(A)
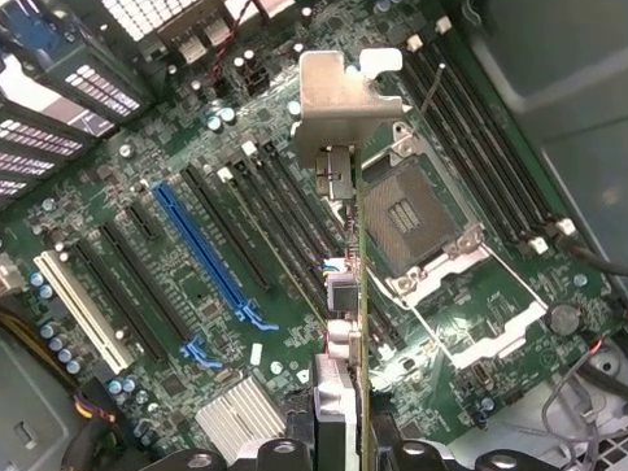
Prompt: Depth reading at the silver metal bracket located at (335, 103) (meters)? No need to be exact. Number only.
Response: 0.15

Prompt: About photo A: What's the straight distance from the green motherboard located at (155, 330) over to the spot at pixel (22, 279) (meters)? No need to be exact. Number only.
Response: 0.09

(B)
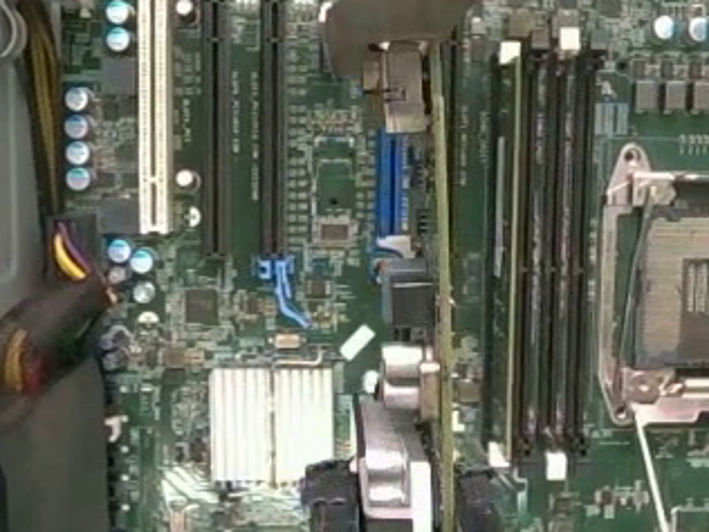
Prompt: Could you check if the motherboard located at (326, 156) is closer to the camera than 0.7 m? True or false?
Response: true

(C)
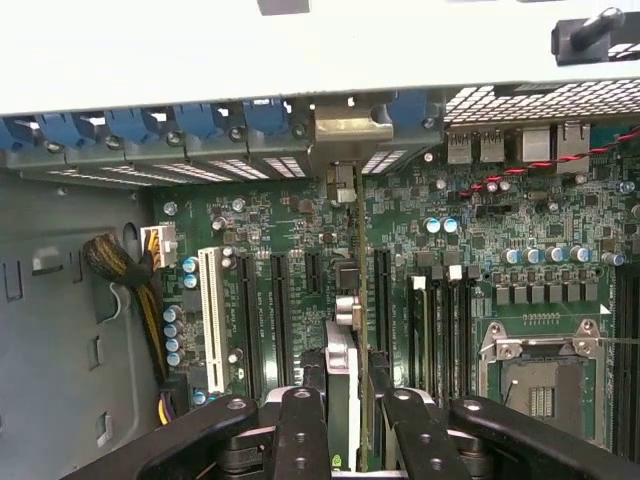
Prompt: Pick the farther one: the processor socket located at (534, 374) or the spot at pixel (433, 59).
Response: processor socket located at (534, 374)

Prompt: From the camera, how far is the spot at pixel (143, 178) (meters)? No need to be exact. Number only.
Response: 0.19

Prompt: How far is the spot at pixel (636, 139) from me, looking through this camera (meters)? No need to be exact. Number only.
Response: 0.22

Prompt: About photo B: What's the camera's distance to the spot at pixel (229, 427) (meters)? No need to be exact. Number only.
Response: 0.31

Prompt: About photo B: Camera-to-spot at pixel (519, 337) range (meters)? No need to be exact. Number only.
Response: 0.32

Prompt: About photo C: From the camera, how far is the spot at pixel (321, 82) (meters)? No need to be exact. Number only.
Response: 0.08

